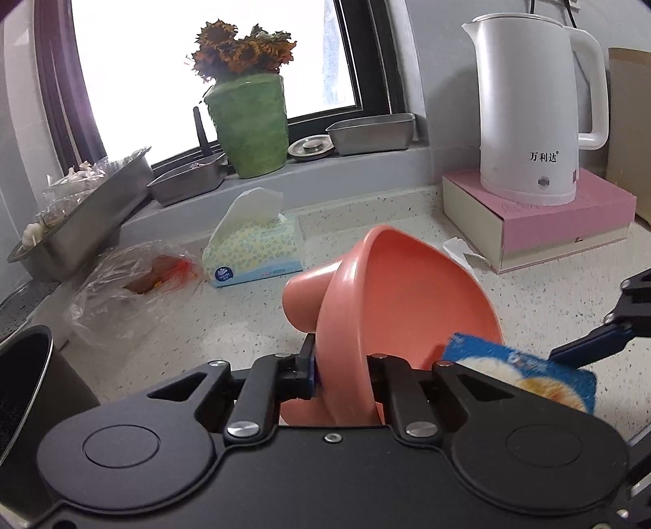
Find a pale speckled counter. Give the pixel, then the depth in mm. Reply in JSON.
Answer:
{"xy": [366, 212], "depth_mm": 465}

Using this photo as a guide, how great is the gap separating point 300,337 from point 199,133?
0.441 meters

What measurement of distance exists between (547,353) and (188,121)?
2.464 feet

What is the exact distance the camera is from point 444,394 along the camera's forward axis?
0.080 m

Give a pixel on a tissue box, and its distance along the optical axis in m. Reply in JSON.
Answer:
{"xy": [254, 248], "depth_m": 0.382}

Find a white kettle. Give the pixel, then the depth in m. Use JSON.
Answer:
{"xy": [533, 106], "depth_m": 0.245}

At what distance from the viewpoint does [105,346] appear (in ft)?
0.967

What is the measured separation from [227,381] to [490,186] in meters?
0.374

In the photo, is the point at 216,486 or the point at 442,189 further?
the point at 442,189

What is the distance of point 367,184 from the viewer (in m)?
0.455

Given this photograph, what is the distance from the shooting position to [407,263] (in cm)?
18.2

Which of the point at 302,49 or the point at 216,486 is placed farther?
the point at 302,49

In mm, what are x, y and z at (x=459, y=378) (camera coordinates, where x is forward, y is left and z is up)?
(86, -40, -35)

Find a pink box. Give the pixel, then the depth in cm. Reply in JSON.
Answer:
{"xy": [541, 220], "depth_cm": 27.9}

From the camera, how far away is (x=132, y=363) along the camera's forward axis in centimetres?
30.5

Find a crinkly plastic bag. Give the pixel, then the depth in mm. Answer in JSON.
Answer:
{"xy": [130, 281], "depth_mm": 389}

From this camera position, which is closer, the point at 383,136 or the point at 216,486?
the point at 216,486

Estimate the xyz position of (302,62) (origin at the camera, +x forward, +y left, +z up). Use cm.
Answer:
(53.1, 6.5, 43.0)

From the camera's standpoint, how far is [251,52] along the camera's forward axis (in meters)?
0.332

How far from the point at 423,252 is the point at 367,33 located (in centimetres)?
50.9

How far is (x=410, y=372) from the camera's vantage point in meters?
0.090

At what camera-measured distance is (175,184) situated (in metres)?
0.435
